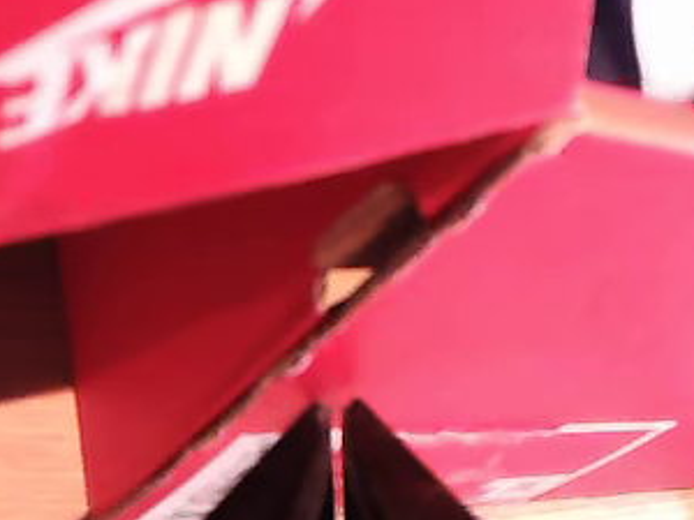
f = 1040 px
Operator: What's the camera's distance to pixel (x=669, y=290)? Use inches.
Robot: ~5.1in
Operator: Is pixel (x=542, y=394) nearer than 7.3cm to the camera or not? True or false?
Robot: false
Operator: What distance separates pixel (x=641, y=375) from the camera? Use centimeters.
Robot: ~16.0cm
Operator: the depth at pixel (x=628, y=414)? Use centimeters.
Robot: ~18.1cm
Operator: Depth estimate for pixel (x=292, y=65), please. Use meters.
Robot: ~0.069m
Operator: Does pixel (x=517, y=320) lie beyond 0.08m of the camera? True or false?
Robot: true
